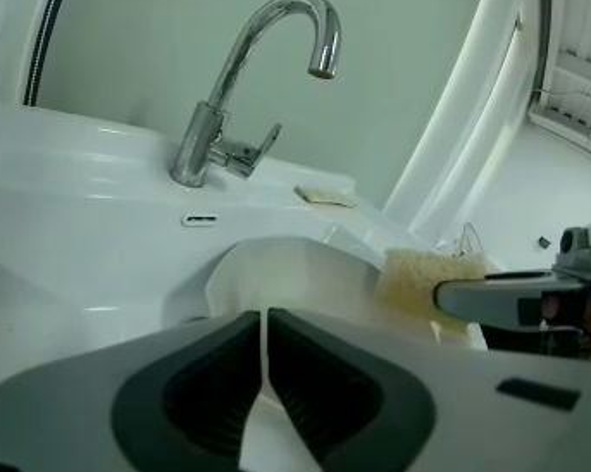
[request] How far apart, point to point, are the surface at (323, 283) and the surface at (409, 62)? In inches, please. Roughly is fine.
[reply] approx 37 inches
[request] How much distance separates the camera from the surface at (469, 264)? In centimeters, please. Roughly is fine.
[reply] About 20 centimeters from the camera.
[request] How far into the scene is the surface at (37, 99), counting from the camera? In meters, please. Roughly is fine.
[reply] Estimated at 0.25 meters.
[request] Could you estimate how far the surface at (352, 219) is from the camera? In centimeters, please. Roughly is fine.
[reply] The depth is 57 centimeters.
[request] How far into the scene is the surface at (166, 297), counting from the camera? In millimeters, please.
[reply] That's 326 millimeters.
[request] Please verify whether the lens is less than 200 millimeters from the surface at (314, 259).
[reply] no
